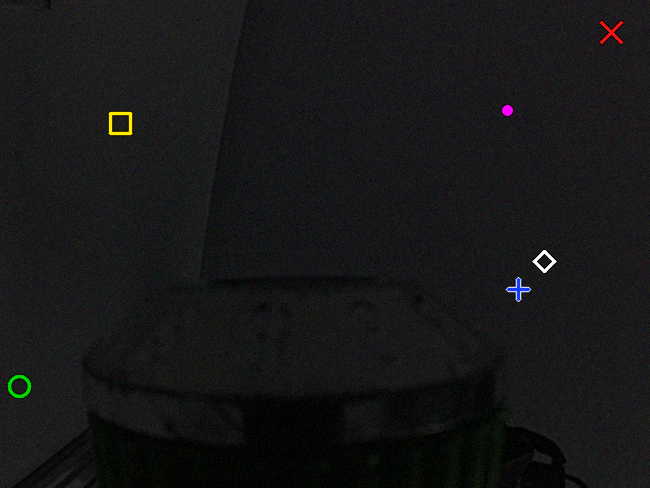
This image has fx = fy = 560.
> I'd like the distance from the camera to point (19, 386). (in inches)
~14.8 inches
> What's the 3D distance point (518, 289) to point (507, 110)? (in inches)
~9.0 inches
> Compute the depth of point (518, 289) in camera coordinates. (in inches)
~27.2 inches
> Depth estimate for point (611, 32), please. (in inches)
~24.6 inches
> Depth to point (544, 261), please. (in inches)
~26.7 inches
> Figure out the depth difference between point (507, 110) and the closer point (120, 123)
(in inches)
~8.2 inches
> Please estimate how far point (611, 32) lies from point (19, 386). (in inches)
~29.9 inches
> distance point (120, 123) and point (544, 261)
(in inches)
~20.7 inches
